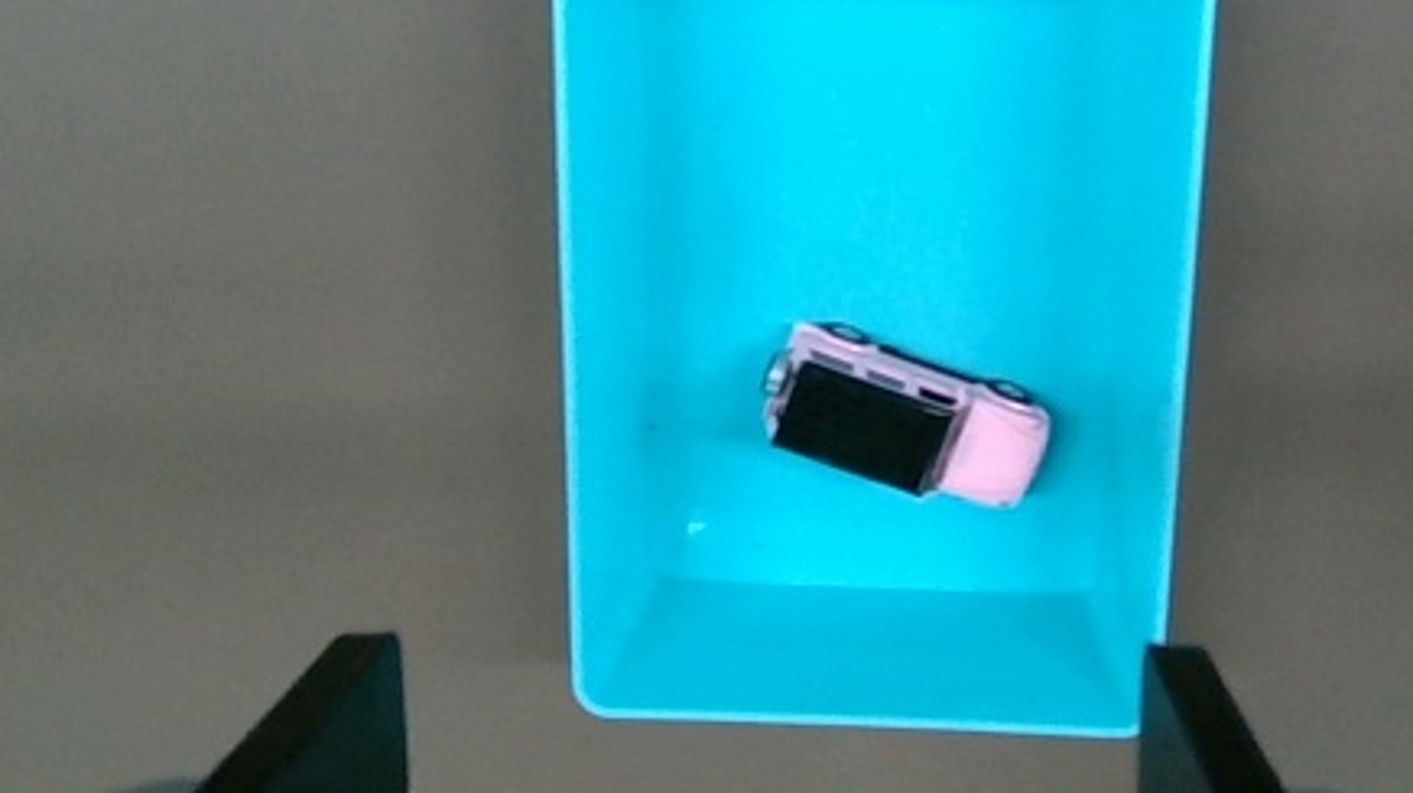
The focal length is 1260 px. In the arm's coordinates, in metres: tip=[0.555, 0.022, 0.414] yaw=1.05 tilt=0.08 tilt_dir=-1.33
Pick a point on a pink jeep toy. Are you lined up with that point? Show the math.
Pink jeep toy: at (852, 404)
Where the gripper would land: (884, 195)
Error right in the picture ≈ -0.014 m
Error up in the picture ≈ -0.085 m
Picture right, in the arm's axes = (cos(yaw), sin(yaw)) = (cos(1.05), sin(1.05)) = (0.498, 0.867)
Picture up, in the arm's axes = (-sin(yaw), cos(yaw)) = (-0.867, 0.498)
Move = error right * picture right + error up * picture up = -0.014 * (0.498, 0.867) + (-0.085) * (-0.867, 0.498) = (0.067, -0.054) m
New position = tip + move = (0.555, 0.022) + (0.067, -0.054) = (0.622, -0.032) m
Distance to move = sqrt(0.067^2 + (-0.054)^2) = 0.086 m
Lined up (within 0.02 m)? 0.086 >= 0.02, so no
